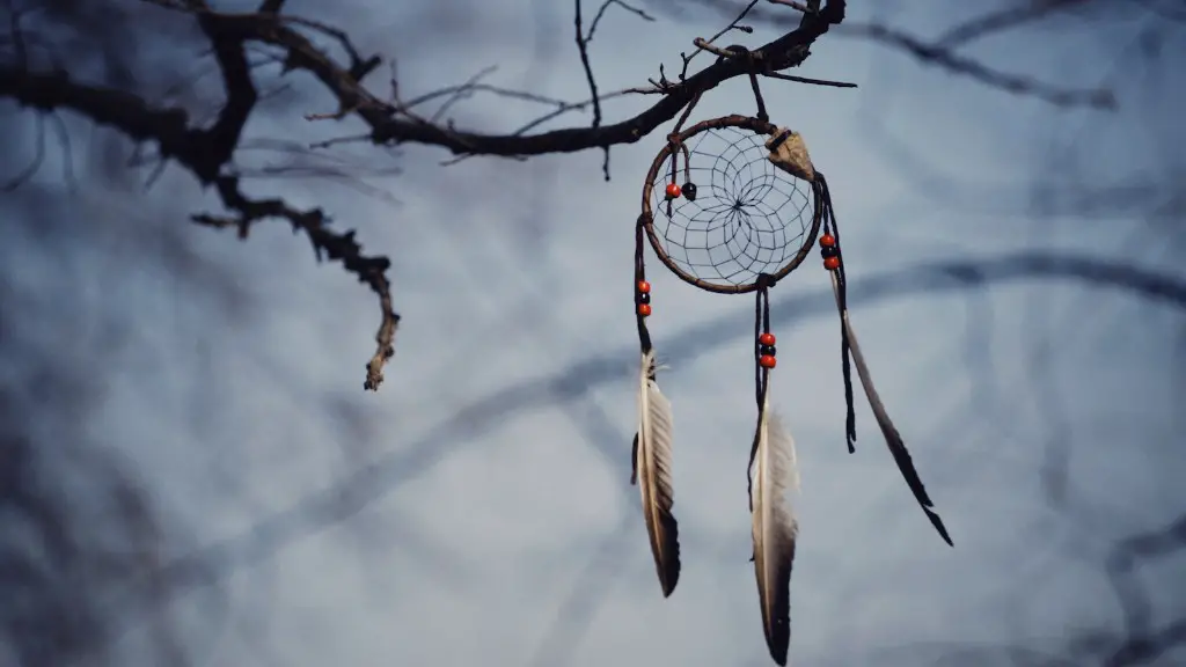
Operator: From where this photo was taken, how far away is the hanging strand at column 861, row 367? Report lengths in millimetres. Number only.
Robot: 625
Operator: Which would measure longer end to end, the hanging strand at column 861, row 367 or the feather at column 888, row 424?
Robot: hanging strand
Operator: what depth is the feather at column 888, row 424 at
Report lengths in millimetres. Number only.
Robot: 609
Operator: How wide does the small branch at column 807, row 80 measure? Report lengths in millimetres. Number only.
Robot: 3
